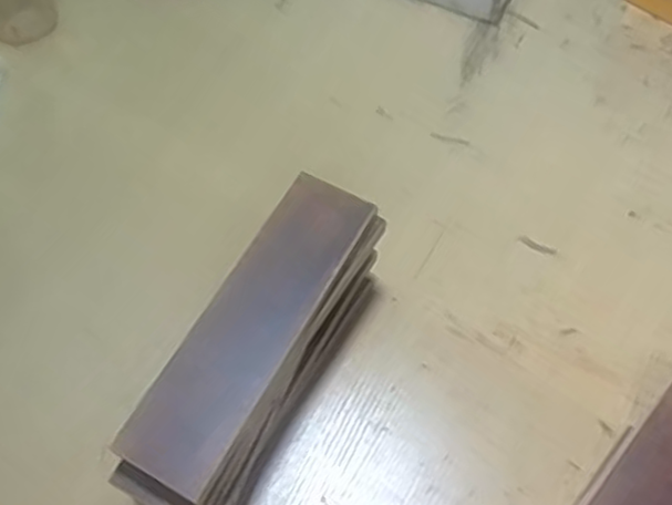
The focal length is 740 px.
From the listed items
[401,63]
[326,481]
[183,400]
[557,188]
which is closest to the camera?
[183,400]

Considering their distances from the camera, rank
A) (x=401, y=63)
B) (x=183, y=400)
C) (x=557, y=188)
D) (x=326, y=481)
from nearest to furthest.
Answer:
(x=183, y=400), (x=326, y=481), (x=557, y=188), (x=401, y=63)

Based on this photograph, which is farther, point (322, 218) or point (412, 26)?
point (412, 26)

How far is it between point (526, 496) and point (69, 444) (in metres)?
0.438

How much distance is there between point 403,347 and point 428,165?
17.0cm

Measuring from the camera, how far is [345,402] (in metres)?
0.566

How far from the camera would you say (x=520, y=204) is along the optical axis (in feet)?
2.107

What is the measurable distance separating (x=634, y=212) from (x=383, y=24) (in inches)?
12.19

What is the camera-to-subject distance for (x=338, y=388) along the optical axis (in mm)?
571

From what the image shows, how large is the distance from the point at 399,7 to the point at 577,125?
22.5 cm

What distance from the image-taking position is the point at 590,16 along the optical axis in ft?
2.431

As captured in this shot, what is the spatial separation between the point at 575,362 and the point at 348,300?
183 millimetres

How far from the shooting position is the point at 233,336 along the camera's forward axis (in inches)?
18.24

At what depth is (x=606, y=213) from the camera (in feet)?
2.097

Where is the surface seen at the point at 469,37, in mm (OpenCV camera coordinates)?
(136, -219, 732)

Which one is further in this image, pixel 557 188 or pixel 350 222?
pixel 557 188

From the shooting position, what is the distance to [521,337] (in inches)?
23.14

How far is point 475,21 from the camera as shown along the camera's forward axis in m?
0.733

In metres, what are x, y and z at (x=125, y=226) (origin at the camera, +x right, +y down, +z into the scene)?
(-0.202, -0.026, 0.707)

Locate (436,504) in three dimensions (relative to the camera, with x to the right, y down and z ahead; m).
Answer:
(0.071, 0.175, 0.534)

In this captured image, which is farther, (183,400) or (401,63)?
(401,63)

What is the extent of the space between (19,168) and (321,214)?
0.360 meters

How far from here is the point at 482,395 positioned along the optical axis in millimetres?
566
